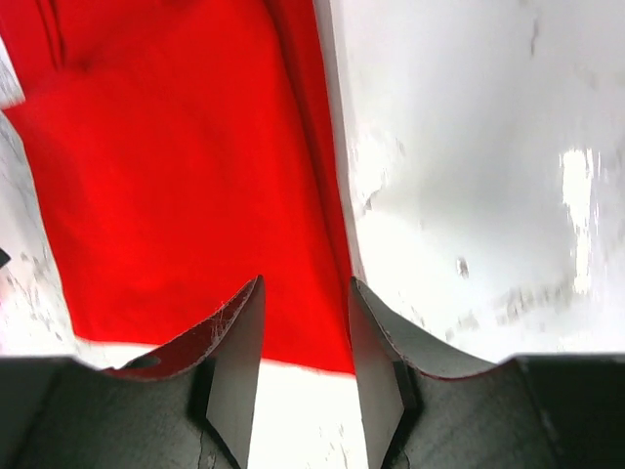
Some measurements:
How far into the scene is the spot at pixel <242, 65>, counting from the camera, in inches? The spot at pixel <242, 65> is at a depth of 7.2 inches.
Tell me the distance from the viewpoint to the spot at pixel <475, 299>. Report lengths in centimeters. Looking through the camera, the spot at pixel <475, 299> is about 17.8 centimeters away.
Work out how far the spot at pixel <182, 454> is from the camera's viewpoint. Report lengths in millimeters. The spot at pixel <182, 454> sits 61 millimeters from the camera.
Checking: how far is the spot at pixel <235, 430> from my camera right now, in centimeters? The spot at pixel <235, 430> is at a depth of 9.0 centimeters.
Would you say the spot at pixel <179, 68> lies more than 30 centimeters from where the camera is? No.
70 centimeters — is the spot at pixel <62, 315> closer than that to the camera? Yes.
